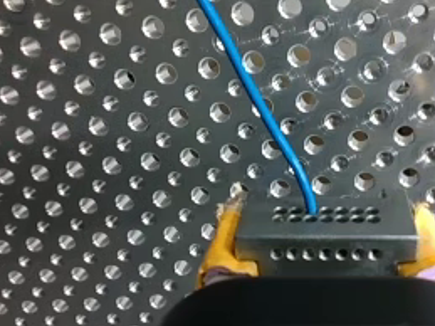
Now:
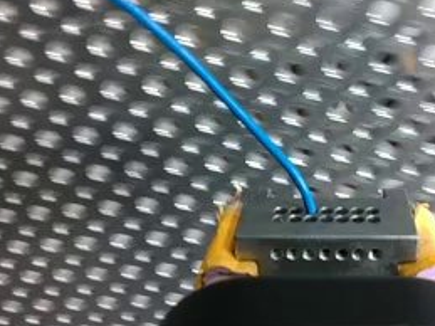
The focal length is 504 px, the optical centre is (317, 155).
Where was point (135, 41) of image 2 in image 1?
[340, 95]
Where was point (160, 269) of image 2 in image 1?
hidden
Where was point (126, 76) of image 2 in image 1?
[326, 129]
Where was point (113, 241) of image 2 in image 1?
hidden
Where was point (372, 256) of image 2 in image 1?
moved
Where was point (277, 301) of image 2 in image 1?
on the gripper
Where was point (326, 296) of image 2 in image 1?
on the gripper
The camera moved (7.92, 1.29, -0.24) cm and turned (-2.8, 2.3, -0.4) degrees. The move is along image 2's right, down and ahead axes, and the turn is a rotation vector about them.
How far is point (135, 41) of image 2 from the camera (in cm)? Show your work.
In image 1: (340, 95)
Lens distortion: small
With the camera's turn undone = (340, 95) rotated by (2.8, -2.3, 0.4) degrees = (320, 70)
Parallax in x = 320 - 135 = 185 px
Pixels from centre = 320 - 317 = 3 px
Depth = (focal length × move right - pixels from centre × move ahead) / parallax = (504 × 7.92 - 3 × (-0.24)) / 185 = (3991.68 - (-0.72)) / 185 = 3992.4 / 185 = 21.6 cm
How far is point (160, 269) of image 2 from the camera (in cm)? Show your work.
In image 1: hidden, so can't triangulate
Depth ≈ 27.0 cm
